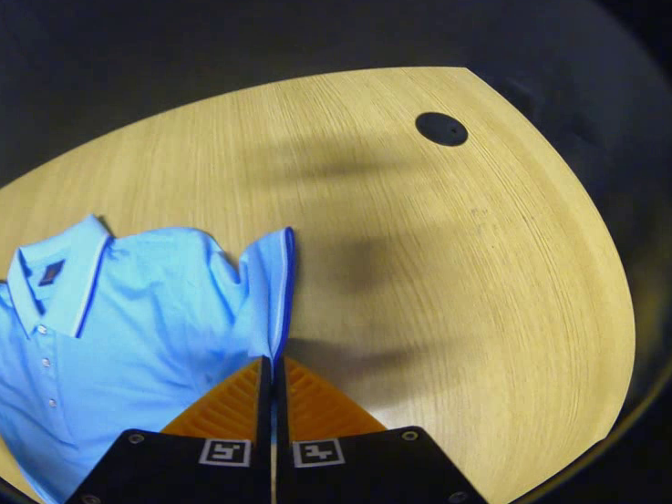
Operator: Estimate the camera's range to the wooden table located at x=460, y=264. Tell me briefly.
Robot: 0.187 m.
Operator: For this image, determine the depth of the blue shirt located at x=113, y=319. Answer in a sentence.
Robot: That's 0.158 m.
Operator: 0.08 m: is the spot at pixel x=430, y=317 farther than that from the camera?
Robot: yes
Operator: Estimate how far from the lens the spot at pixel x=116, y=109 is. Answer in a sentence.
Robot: Its depth is about 0.224 m.
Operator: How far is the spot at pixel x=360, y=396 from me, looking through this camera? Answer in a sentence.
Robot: It's 0.155 m away.
